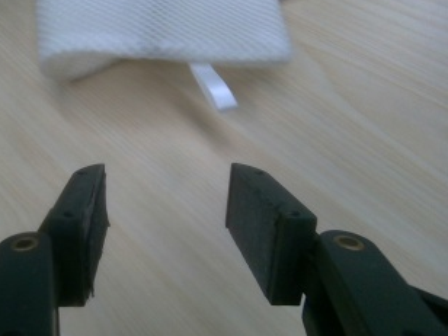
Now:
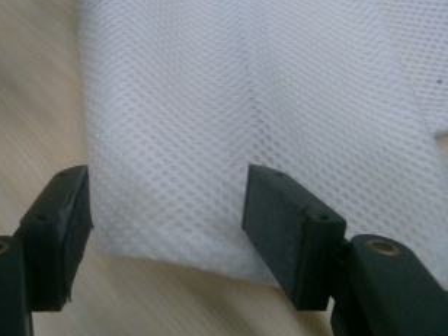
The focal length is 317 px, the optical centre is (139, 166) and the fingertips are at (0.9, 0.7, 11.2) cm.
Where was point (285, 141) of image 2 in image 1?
[173, 1]
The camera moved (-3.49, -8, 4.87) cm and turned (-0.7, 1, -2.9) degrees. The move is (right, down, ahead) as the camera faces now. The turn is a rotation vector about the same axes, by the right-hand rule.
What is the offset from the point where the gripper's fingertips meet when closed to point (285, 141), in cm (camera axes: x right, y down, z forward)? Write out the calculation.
In image 1: (173, 1)
Lens distortion: small
Without the rotation = (173, 1) rotated by (0.7, -1, 2.9) degrees = (176, -2)
Parallax in y = -2 - 141 = -143 px
Pixels from centre = -2 - 166 = -168 px
Depth = (focal length * move down - pixels from centre * move ahead) / parallax = (317 * (-8) - (-168) * 4.87) / (-143) = (-2536 - (-818.16)) / (-143) = -1717.84 / (-143) = 12.0 cm
Right of the camera = (x - centre x) * depth / focal length = (285 - 139) * 12.0 / 317 = 5.5 cm
Down from the camera = (y - centre y) * depth / focal length = (141 - 166) * 12.0 / 317 = -0.9 cm
From the fingertips = (right, down, depth) - fingertips = (5.5, -0.9, 12.0) - (0.9, 0.7, 11.2) = (4.6, -1.6, 0.8) cm
Between the fingers? maybe
